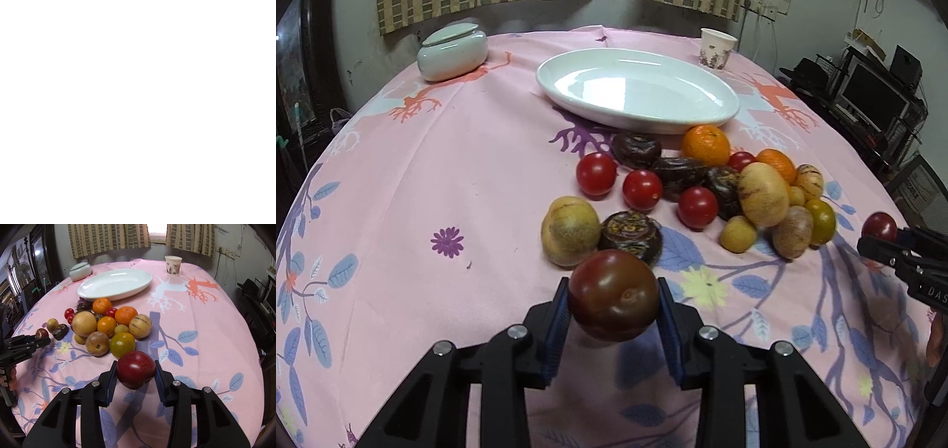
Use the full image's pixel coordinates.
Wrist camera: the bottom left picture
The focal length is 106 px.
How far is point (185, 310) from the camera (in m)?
0.228
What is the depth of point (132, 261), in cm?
56.1
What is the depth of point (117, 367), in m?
0.101
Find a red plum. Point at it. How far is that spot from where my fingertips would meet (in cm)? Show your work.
Where the fingertips would meet: at (137, 365), depth ≈ 12.9 cm
Red plum: at (136, 369), depth ≈ 9.0 cm
Ahead = object depth − fingertip depth = 9.0 − 12.9 = -3.9 cm
Right of the fingertips ≈ -0.1 cm
Down from the fingertips ≈ -0.7 cm
Total distance = √(ahead² + right² + down²) = √((-3.9)² + (-0.1)² + (-0.7)²) = 4.0 cm
